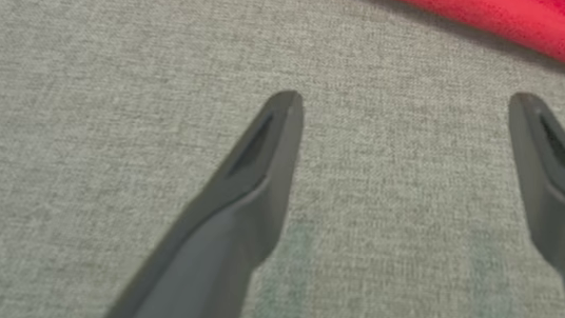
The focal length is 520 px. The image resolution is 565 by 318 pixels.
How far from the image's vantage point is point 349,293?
129 millimetres

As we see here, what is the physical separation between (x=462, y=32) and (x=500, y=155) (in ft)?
0.161

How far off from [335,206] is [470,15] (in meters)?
0.078

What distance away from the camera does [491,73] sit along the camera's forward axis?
158 mm

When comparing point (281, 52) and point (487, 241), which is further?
point (281, 52)

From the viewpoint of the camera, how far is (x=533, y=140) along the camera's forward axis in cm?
8.3

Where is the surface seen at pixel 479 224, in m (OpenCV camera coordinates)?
(0.052, 0.018, 0.134)

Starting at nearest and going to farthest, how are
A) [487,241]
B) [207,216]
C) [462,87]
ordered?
[207,216] < [487,241] < [462,87]

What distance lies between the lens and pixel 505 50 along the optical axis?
0.531 feet

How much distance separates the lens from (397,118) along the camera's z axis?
0.496 feet

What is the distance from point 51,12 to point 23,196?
0.221 feet

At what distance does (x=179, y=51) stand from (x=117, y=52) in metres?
0.019

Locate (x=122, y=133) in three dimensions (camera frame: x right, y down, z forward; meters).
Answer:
(-0.043, -0.008, 0.154)

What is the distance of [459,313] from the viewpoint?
12.5cm

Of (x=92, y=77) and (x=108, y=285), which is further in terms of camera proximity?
(x=92, y=77)

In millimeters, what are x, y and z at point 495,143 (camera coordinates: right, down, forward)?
(63, -4, 145)

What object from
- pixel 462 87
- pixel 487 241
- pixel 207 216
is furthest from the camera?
pixel 462 87

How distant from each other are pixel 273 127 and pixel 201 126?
0.062 meters

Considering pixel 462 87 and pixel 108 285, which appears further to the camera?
pixel 462 87

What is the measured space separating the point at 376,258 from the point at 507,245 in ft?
0.114

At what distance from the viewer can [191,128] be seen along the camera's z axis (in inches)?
6.03

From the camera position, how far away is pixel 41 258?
138 millimetres

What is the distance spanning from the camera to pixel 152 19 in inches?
6.91
